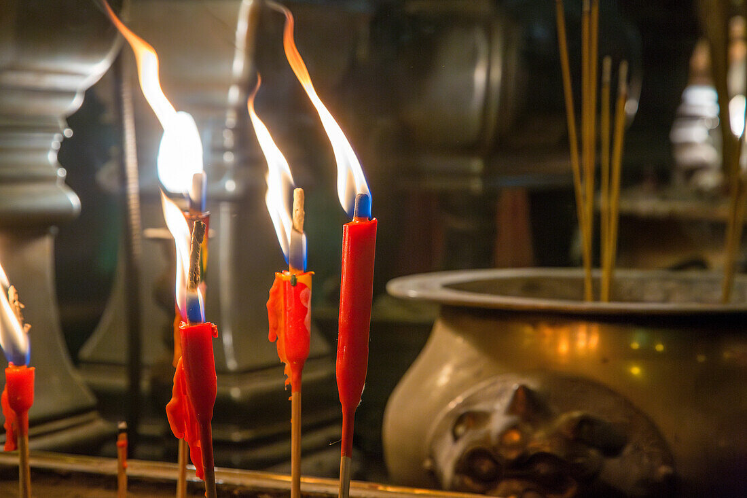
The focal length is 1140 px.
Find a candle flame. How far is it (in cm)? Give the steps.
Pixel: (275, 180)
Opposite edges: (257, 75), (288, 259)
Apparent size = √((288 − 257)² + (259 − 75)²) = 187 px
True size ≈ 8.6 cm
Depth = focal length × true size ÷ apparent size = 1140 × 8.6 ÷ 187 = 52.4 cm
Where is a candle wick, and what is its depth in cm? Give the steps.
Pixel: (195, 255)
Opposite edges: (191, 290), (199, 220)
Apparent size = √((199 − 191)² + (290 − 220)²) = 70 px
True size ≈ 2.5 cm
Depth = focal length × true size ÷ apparent size = 1140 × 2.5 ÷ 70 = 40.7 cm
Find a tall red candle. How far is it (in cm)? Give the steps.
Pixel: (355, 317)
Opposite edges: (345, 454), (359, 196)
Apparent size = √((359 − 345)² + (454 − 196)²) = 258 px
True size ≈ 9.9 cm
Depth = focal length × true size ÷ apparent size = 1140 × 9.9 ÷ 258 = 43.7 cm
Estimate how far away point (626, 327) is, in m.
0.73
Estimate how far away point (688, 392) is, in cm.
72.4
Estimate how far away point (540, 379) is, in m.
0.73
